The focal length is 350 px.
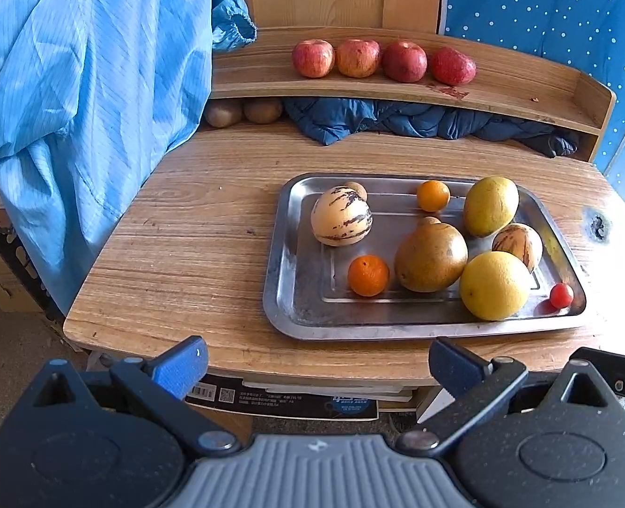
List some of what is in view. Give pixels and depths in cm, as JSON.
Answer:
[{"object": "yellow citrus", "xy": [494, 286], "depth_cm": 23.4}, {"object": "green-yellow fruit", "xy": [490, 206], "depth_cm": 30.2}, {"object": "brown pear", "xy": [430, 258], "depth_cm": 25.6}, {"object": "cherry tomato", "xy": [561, 296], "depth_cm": 25.4}, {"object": "steel tray", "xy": [296, 305], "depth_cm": 28.0}, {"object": "blue coat", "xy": [81, 94], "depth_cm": 27.4}]

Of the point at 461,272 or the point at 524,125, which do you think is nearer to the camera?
the point at 461,272

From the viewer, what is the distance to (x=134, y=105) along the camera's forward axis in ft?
1.14

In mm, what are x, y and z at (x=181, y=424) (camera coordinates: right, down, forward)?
(-29, 37, 65)

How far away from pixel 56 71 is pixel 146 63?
0.452 ft

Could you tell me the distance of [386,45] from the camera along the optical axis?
462mm

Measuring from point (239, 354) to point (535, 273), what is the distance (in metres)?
0.29

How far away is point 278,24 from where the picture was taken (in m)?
0.48

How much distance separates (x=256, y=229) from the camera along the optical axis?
0.34 m

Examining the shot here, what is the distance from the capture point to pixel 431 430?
63 millimetres

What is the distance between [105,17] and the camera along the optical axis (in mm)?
268

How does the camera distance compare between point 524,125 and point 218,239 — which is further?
point 524,125

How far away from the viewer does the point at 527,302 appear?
273 mm

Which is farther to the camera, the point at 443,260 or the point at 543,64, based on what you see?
the point at 543,64

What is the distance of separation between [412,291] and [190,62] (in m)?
0.40

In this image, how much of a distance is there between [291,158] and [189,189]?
0.13 metres

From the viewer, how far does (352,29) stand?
45.1 centimetres

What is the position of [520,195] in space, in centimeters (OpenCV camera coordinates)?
(25.3, -7.1, 36.4)
